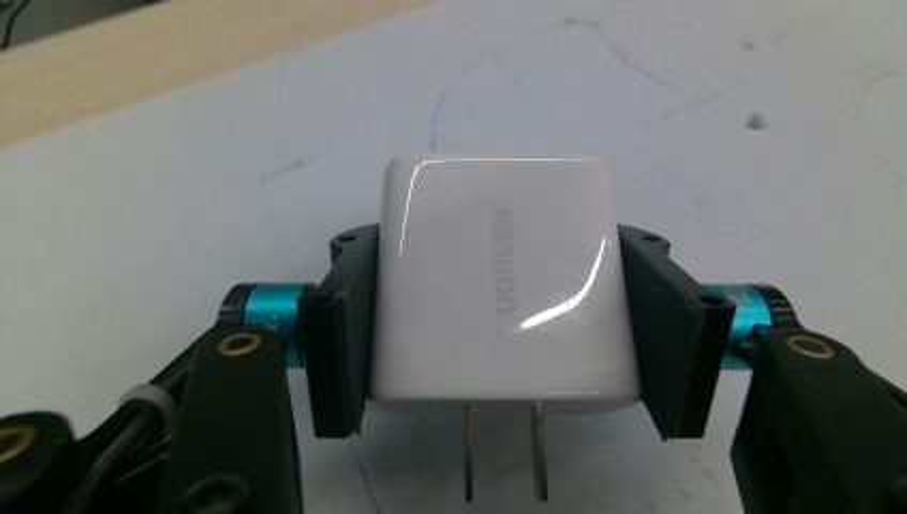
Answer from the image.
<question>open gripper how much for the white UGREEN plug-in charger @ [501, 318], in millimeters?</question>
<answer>47</answer>
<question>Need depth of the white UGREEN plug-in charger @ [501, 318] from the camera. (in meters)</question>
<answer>0.085</answer>
